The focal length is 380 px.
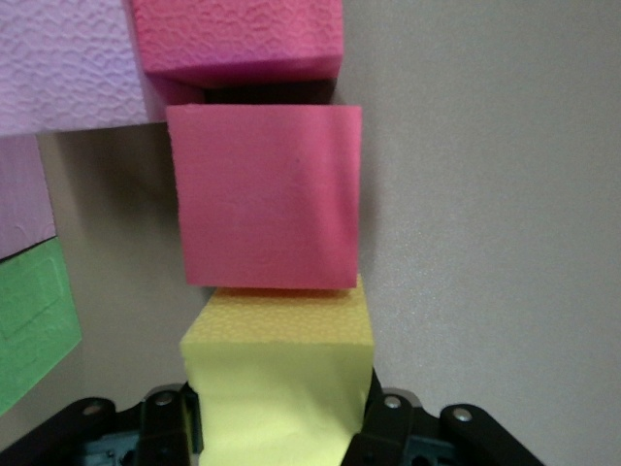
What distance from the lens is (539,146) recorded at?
0.551 feet

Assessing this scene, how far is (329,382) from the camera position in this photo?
0.389ft

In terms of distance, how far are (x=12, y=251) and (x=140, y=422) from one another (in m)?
0.111

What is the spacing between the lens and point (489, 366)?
204 mm

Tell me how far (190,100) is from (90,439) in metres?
0.117

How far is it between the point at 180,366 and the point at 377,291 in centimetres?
11.9

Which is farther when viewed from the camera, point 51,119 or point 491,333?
point 491,333

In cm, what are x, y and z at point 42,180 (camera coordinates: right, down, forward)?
(-13.1, -2.8, 18.0)

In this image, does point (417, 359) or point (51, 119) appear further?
point (417, 359)

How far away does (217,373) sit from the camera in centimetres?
11.8

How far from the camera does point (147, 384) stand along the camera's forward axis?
0.217 metres

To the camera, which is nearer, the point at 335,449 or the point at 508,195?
the point at 335,449

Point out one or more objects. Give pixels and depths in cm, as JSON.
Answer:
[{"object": "yellow block", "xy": [277, 375], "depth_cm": 11.8}, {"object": "red block", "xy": [264, 200], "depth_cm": 11.8}]

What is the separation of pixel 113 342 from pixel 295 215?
154 millimetres

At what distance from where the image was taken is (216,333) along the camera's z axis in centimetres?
11.9

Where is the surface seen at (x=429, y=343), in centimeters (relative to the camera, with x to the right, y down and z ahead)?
(6.2, 5.7, 20.1)

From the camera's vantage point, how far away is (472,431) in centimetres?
10.0

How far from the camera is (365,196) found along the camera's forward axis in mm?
178
